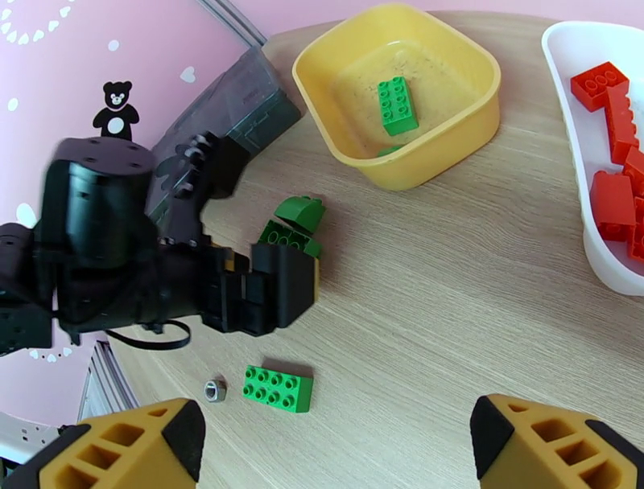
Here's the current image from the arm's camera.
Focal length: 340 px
> Point (x=524, y=95) further away than point (x=534, y=414)? True or false?
true
> Point (x=300, y=203) or point (x=405, y=276): which one is farther away from the camera? Use a full sentence.
Between point (x=405, y=276) and point (x=300, y=203), the one that lies farther from the camera is point (x=300, y=203).
> Tell me the distance between the camera and point (x=400, y=408). Tell me briefly.
The z-distance from the camera to point (x=400, y=408) is 232 millimeters.
> Guess how far point (x=339, y=271) is from the lens. Tell me briefly.
Point (x=339, y=271) has a depth from the camera of 304 millimeters.
> What's the depth of point (x=183, y=61) in this frame? Use a full sentence.
In this image, the depth of point (x=183, y=61) is roughly 535 millimeters.
> Give me the direct distance from point (x=339, y=271) to point (x=534, y=414). Use a full sentence.
The segment joining point (x=339, y=271) and point (x=534, y=414) has a length of 240 millimeters.
> Can you estimate how far point (x=524, y=95) is from point (x=300, y=203)? Tell me briefly.
The estimated distance from point (x=524, y=95) to point (x=300, y=203) is 249 millimeters.
